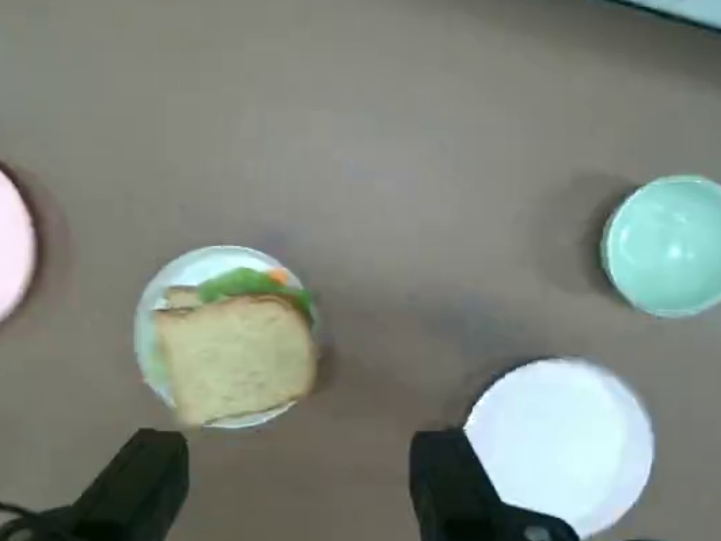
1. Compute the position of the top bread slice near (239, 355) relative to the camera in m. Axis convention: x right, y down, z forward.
-0.087, 0.074, 0.475
